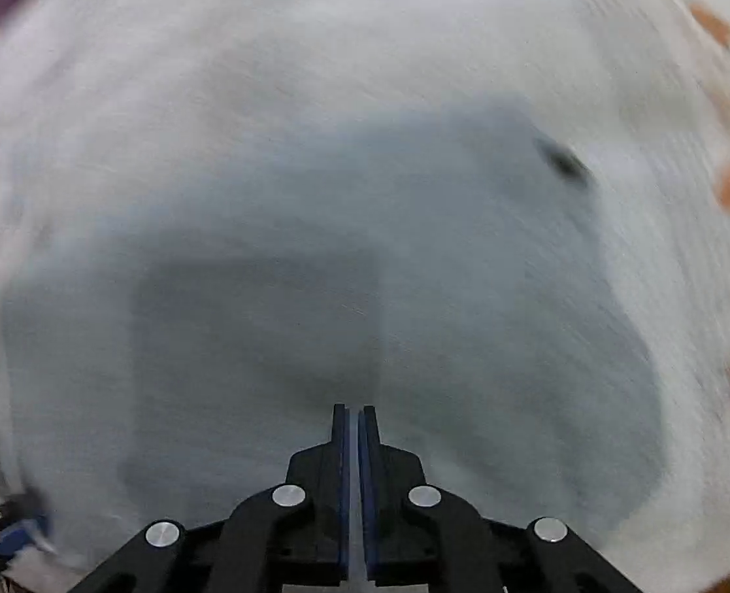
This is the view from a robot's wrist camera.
Report the depth value at the surface at column 89, row 134.
A: 25.7 cm B: 13.9 cm C: 87.9 cm D: 47.6 cm
Answer: A
Estimate the distance from the camera to the surface at column 325, row 7.
A: 12.5 cm B: 22.3 cm
Answer: B
Depth-wise, which is further back, the surface at column 468, row 418 or the surface at column 304, row 50?
A: the surface at column 468, row 418 B: the surface at column 304, row 50
Answer: B
